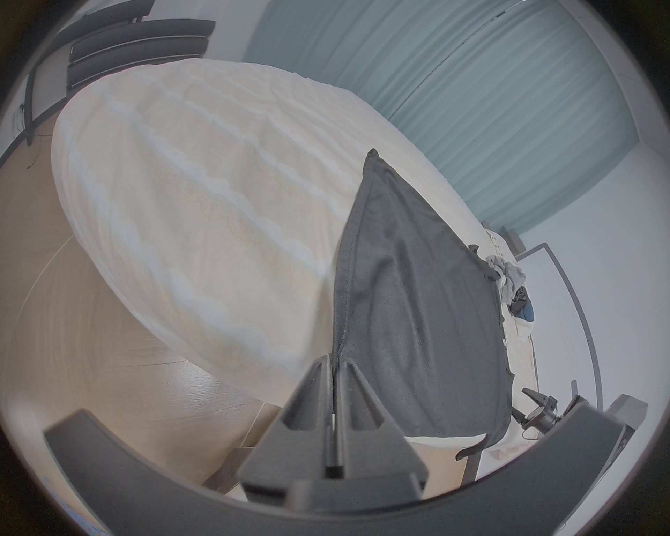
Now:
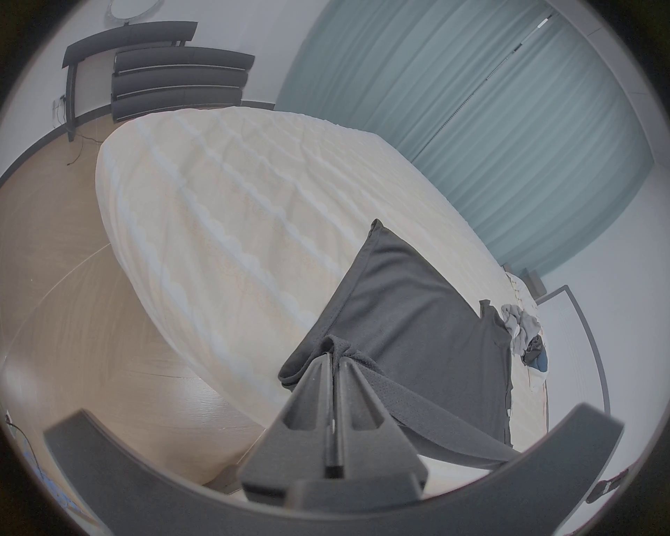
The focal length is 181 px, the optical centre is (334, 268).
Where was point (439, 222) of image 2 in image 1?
[421, 172]
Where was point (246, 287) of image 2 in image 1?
[213, 213]
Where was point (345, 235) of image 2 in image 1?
[329, 167]
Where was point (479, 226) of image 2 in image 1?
[457, 183]
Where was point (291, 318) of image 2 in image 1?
[275, 246]
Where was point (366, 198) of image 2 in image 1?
[346, 138]
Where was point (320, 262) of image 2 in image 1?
[303, 189]
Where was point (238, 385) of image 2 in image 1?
[213, 342]
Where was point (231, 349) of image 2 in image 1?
[197, 291]
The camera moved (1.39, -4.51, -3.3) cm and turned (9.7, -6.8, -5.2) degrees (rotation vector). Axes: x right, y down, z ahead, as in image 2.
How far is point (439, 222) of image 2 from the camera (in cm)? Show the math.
Match in image 1: (421, 172)
Lens distortion: too large to triangulate
Depth ~ 61.6 cm
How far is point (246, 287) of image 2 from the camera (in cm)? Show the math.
Match in image 1: (213, 213)
Lens distortion: too large to triangulate
Depth ~ 16.2 cm
